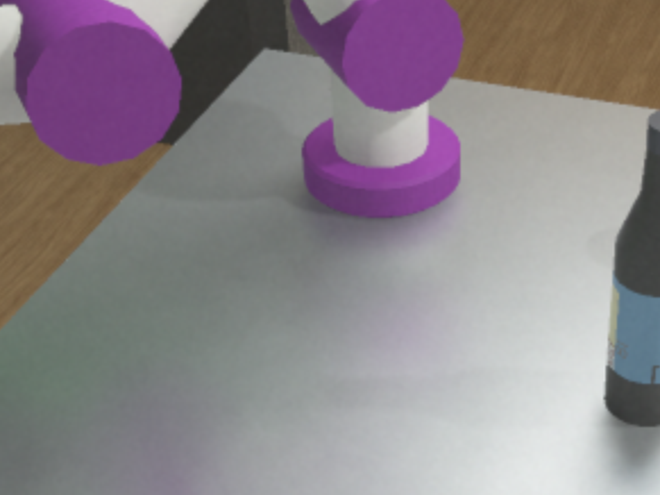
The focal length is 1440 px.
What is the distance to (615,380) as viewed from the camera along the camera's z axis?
3.277ft

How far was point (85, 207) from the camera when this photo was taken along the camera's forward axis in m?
2.554

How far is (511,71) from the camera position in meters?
2.897

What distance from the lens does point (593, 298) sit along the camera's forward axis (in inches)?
44.70

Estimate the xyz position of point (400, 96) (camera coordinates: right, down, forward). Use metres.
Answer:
(0.059, -0.123, 1.195)

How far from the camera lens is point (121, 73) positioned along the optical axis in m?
1.019

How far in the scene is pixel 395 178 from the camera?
1.234 m

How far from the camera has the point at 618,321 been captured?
3.190 feet

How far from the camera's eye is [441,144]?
50.30 inches

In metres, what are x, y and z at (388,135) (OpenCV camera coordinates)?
(0.051, -0.095, 1.232)

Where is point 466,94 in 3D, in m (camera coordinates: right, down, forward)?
(0.134, -0.150, 1.424)

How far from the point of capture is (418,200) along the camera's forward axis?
124.2cm
